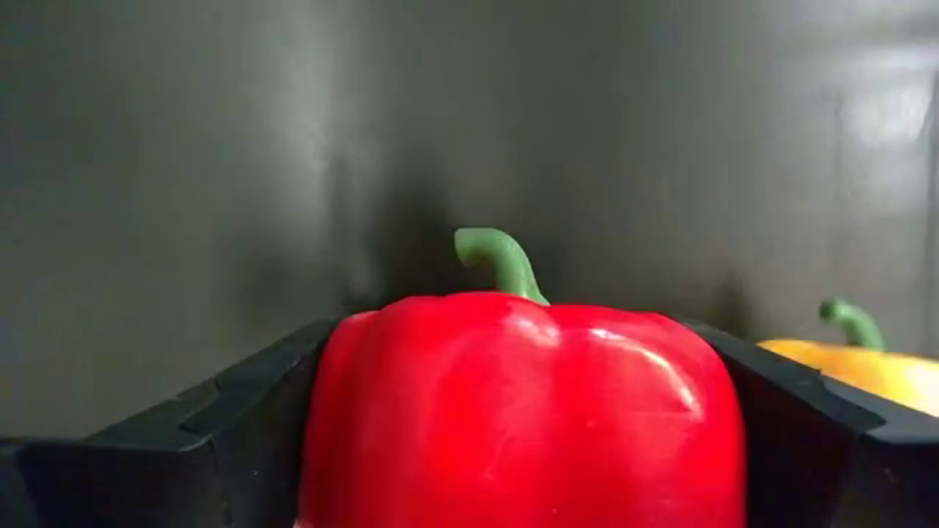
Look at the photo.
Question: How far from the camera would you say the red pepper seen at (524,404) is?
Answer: 6.6 cm

